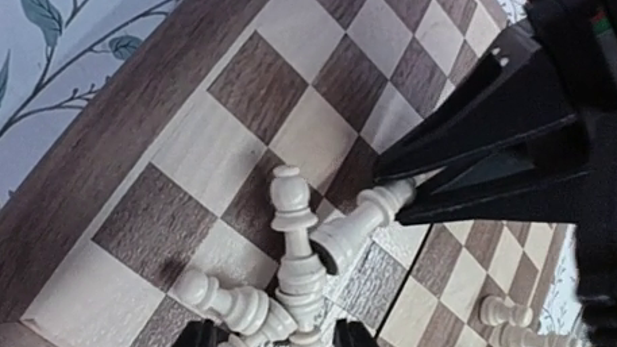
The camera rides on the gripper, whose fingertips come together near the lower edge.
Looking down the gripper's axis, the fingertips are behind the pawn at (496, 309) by 8.0 cm.
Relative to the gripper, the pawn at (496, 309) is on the right.
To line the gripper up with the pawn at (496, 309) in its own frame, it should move 11.6 cm right and 9.9 cm down.
